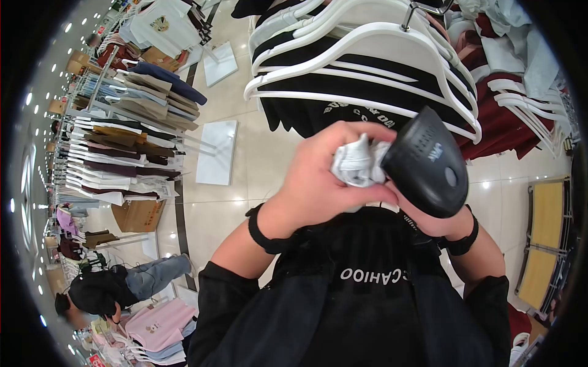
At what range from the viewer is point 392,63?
0.200m

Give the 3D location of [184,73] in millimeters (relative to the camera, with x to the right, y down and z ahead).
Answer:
(-1416, -1438, 1697)

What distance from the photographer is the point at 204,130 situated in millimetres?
1531

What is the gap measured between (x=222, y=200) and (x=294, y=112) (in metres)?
1.264

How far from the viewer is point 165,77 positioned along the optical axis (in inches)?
26.00

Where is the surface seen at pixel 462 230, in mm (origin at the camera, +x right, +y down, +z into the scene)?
(212, 55, 170)

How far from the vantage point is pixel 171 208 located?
1626 mm

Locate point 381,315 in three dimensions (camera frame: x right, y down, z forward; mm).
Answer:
(92, 142, 160)

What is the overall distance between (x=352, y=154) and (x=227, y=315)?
0.819ft

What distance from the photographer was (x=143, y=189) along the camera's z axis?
2.255 feet

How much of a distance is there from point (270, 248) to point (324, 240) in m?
0.106

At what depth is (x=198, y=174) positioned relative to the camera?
1.531 metres

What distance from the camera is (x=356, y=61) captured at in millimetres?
211

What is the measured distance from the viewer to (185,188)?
5.167 ft

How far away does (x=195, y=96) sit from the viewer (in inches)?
38.54
